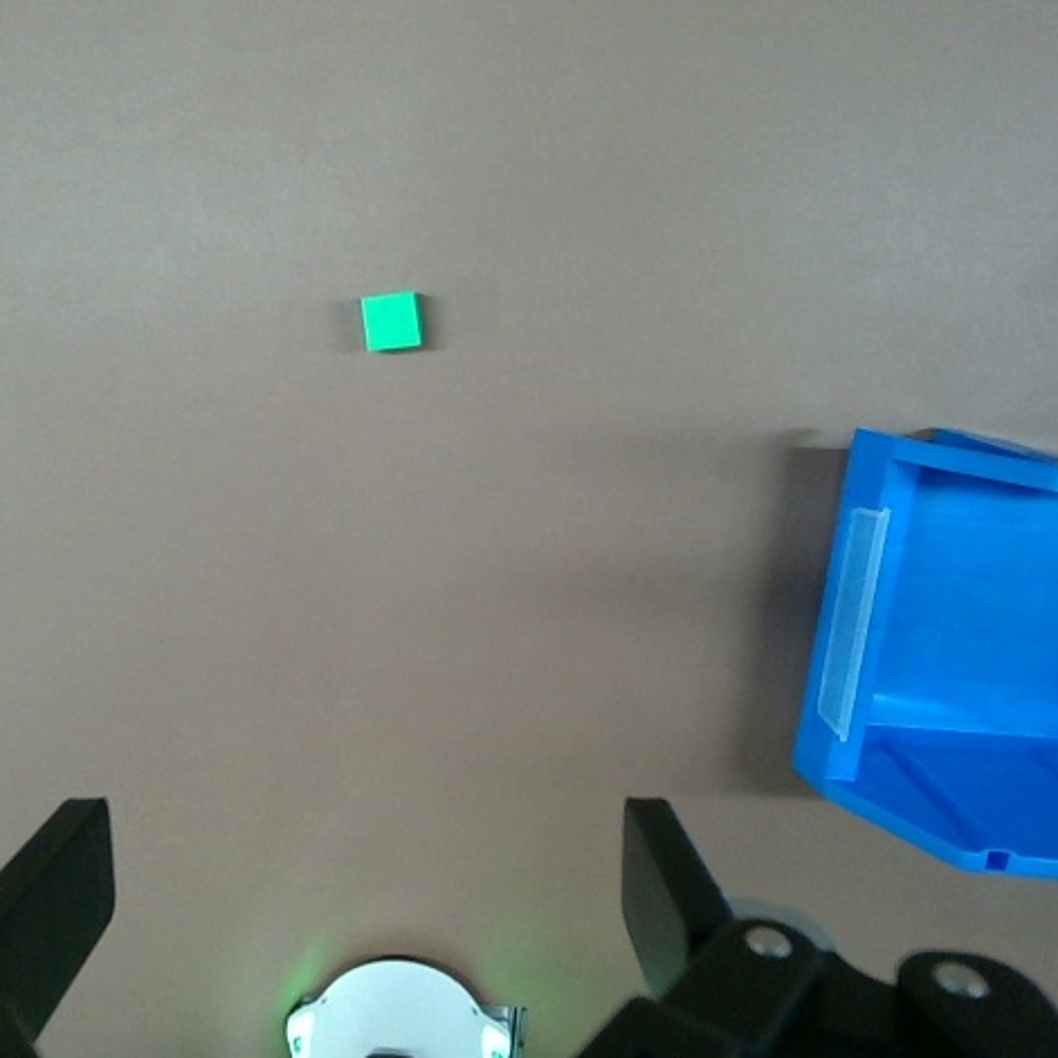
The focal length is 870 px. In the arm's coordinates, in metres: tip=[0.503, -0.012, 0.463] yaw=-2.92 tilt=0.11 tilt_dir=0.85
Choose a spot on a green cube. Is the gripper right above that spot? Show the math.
Green cube: at (389, 315)
Going straight down, the gripper lands at: (468, 516)
Error right in the picture: about -0.047 m
Error up in the picture: about 0.137 m
Picture right, in the arm's axes = (cos(yaw), sin(yaw)) = (cos(-2.92), sin(-2.92)) = (-0.976, -0.220)
Picture up, in the arm's axes = (-sin(yaw), cos(yaw)) = (0.220, -0.976)
Move = error right * picture right + error up * picture up = -0.047 * (-0.976, -0.220) + 0.137 * (0.220, -0.976) = (0.076, -0.123) m
New position = tip + move = (0.503, -0.012) + (0.076, -0.123) = (0.579, -0.135) m
Length of the move = sqrt(0.076^2 + (-0.123)^2) = 0.145 m
Lined up (within 0.02 m)? 0.145 >= 0.02, so no
